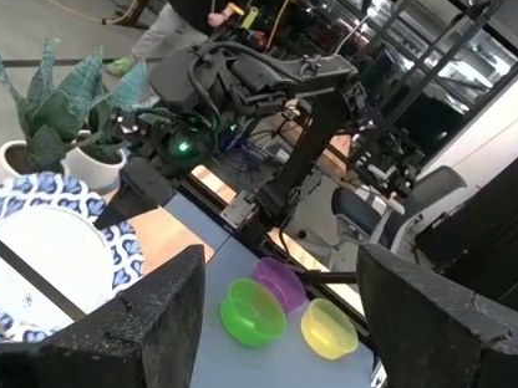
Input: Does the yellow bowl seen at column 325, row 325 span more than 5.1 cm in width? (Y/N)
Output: Y.
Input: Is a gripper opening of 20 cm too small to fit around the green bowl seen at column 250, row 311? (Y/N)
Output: N.
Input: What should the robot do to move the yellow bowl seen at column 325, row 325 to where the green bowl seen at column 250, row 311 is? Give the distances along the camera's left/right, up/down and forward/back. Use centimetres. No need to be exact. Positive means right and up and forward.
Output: (-15, 6, -11)
